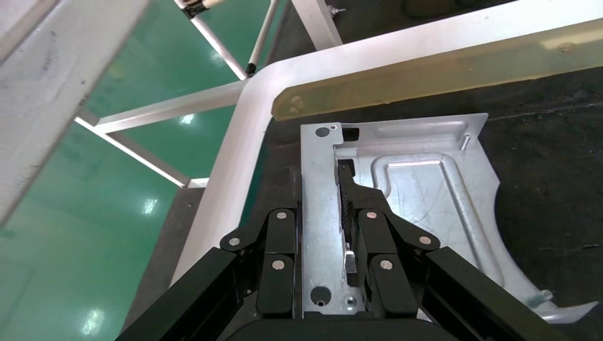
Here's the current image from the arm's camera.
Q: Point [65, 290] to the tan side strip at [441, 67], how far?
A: 92.9 cm
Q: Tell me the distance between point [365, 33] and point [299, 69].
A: 67.4 cm
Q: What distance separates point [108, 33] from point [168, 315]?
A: 14.0 cm
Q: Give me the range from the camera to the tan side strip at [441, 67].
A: 23.7 cm
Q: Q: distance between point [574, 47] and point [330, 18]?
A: 27.9 cm
